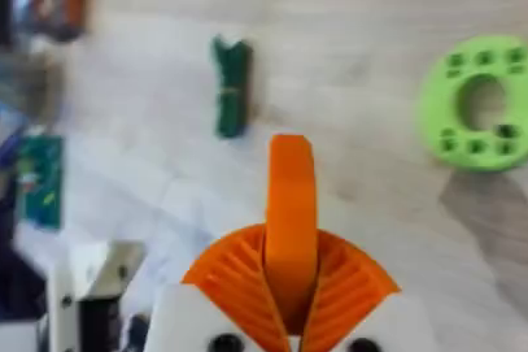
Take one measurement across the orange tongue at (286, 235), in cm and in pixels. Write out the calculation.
True size ≈ 1.6 cm
Edges: (265, 235), (317, 235)
Apparent size = 317 - 265 = 52 px
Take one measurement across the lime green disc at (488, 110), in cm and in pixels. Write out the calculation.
True size ≈ 8.7 cm
Edges: (488, 37), (488, 170)
Apparent size = 170 - 37 = 133 px
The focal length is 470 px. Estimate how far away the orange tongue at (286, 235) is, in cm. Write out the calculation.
Depth = focal length * true size / apparent size = 470 * 1.6 / 52 = 14.5 cm
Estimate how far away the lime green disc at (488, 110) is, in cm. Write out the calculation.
Depth = focal length * true size / apparent size = 470 * 8.7 / 133 = 30.7 cm
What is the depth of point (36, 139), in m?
0.805
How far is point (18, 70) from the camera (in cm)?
74.9
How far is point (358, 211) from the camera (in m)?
0.397
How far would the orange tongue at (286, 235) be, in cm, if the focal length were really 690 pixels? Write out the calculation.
Depth = focal length * true size / apparent size = 690 * 1.6 / 52 = 21.2 cm
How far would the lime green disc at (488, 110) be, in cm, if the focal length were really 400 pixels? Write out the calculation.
Depth = focal length * true size / apparent size = 400 * 8.7 / 133 = 26.2 cm
